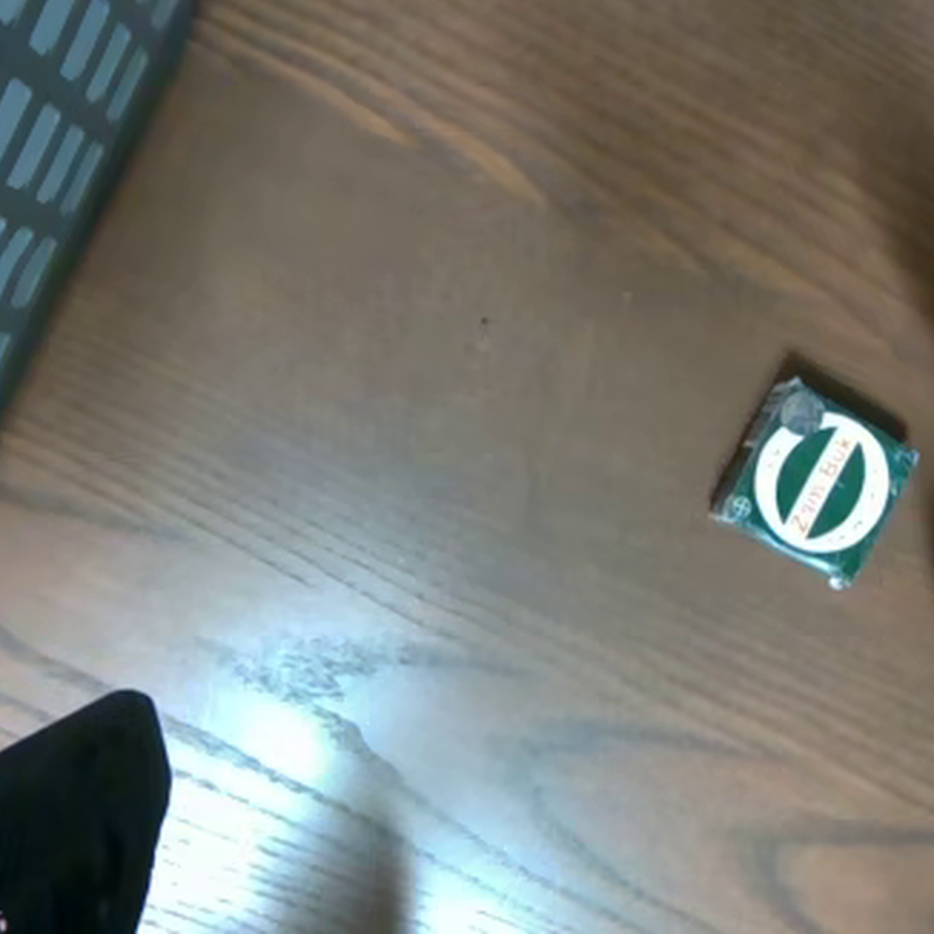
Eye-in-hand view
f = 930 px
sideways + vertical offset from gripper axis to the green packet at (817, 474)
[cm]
The in-plane displacement from the gripper axis to the green packet at (817, 474) amounts to 8.5 centimeters to the right and 11.3 centimeters down.
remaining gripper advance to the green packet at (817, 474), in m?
The forward offset of the green packet at (817, 474) from the gripper's fingertips along the tool axis is 0.259 meters.
